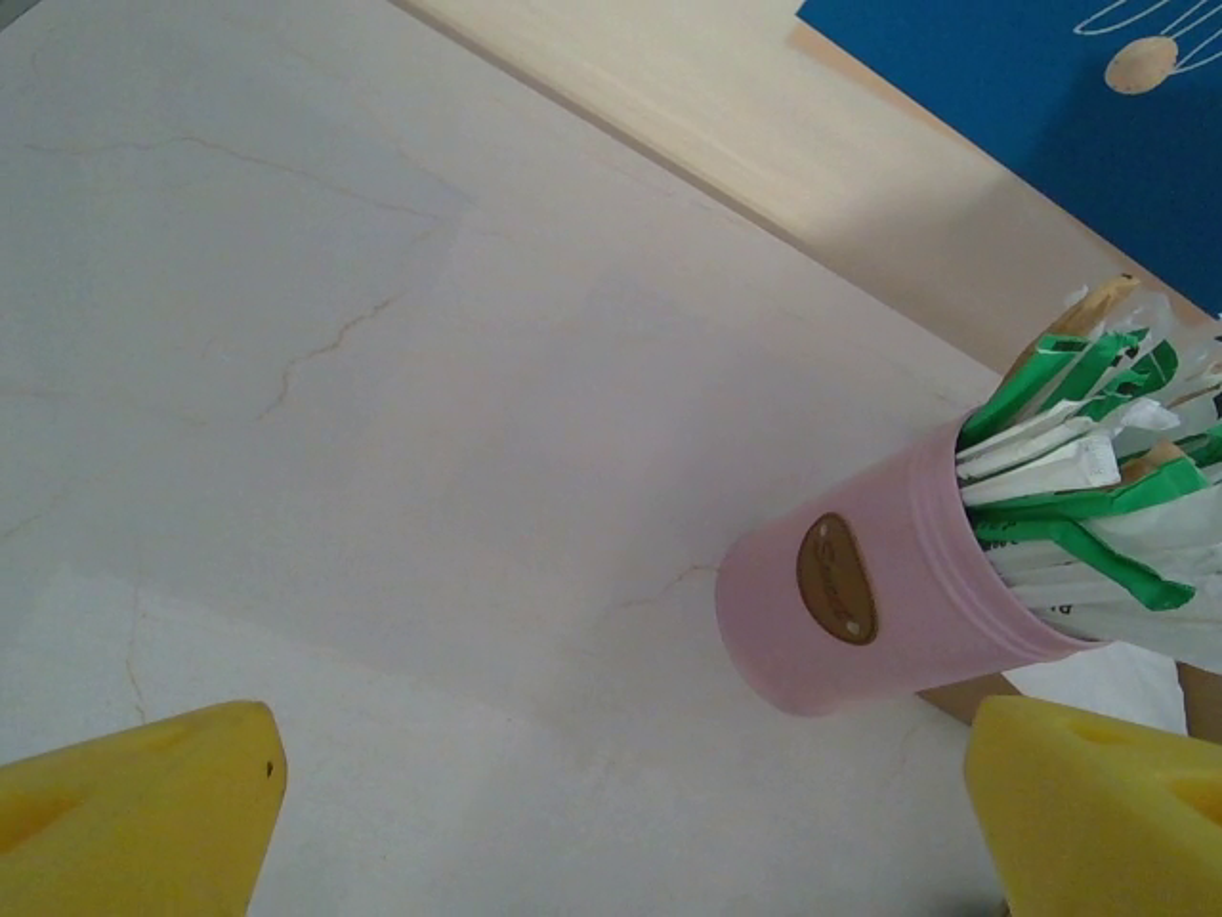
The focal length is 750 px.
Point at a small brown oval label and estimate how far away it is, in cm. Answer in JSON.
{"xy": [833, 583], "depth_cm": 32.3}
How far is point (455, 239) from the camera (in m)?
0.417
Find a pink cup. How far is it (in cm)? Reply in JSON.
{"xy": [930, 619], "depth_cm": 29.0}
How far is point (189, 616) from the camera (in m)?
0.278
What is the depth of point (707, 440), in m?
0.442
